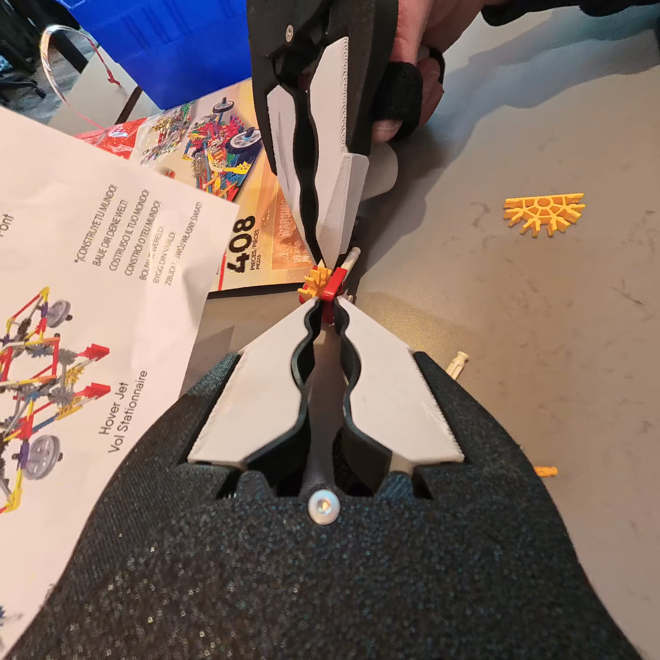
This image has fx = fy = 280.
Relative to the camera, the point at (339, 17) sits at a depth of eleven centimetres.
Relative to the camera, the point at (505, 149) sits at a depth of eighteen centimetres.
Relative to the camera, the point at (375, 23) sits at a depth of ten centimetres.
Relative to the camera, the point at (25, 335) sits at a depth of six centimetres.
